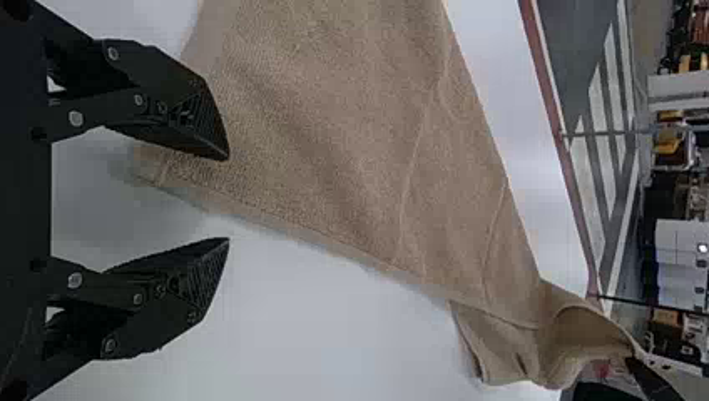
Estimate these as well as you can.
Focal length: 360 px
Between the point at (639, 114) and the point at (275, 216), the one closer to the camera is the point at (275, 216).
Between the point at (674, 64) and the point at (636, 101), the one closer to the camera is the point at (636, 101).
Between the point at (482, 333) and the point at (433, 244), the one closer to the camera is the point at (433, 244).
